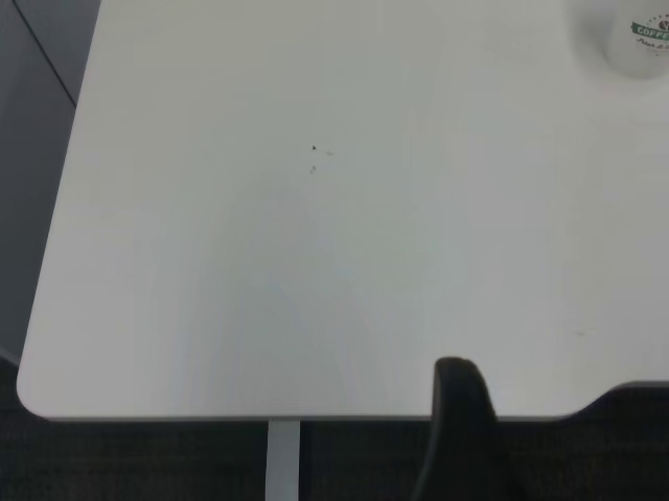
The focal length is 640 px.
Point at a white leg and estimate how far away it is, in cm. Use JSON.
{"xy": [282, 459], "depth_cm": 126.7}
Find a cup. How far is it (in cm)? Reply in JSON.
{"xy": [640, 43], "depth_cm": 55.7}
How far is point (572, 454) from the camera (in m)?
1.268
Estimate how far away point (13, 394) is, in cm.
137.3
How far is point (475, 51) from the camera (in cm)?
60.3
